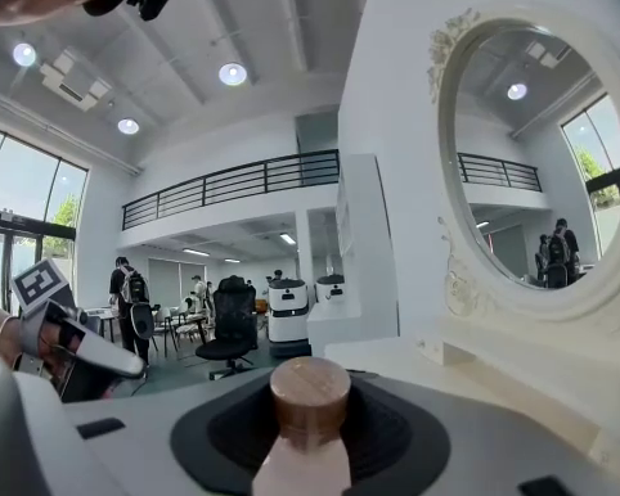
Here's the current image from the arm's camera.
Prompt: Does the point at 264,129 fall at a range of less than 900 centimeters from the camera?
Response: yep

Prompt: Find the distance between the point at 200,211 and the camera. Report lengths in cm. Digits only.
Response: 392.4

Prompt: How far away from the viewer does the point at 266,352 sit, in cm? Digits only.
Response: 257.6

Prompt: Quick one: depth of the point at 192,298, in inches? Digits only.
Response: 136.8

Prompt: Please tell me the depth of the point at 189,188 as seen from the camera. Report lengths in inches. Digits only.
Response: 163.9

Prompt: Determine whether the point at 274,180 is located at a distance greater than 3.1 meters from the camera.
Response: yep

